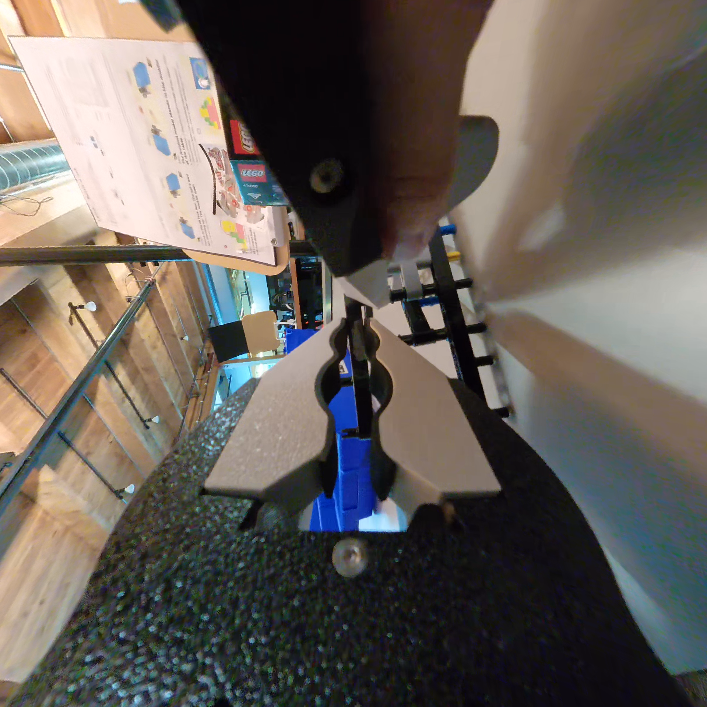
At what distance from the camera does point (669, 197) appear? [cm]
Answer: That's 6.9 cm.
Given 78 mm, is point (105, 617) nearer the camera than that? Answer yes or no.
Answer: yes
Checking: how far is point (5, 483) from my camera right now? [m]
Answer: It's about 2.236 m away.
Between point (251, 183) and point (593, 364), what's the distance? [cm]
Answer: I'd say 41.1 cm.
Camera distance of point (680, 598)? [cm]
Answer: About 7.5 cm from the camera.
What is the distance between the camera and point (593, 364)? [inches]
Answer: It's roughly 3.6 in from the lens.
